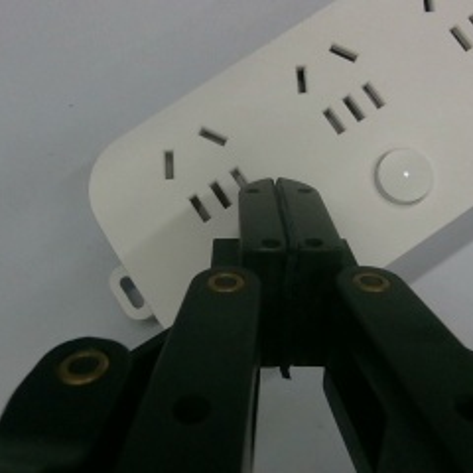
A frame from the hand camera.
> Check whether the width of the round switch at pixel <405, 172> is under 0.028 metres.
Yes
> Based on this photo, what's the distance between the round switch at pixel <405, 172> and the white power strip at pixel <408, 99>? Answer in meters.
Roughly 0.021 metres.
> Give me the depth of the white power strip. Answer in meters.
The depth is 0.114 metres.
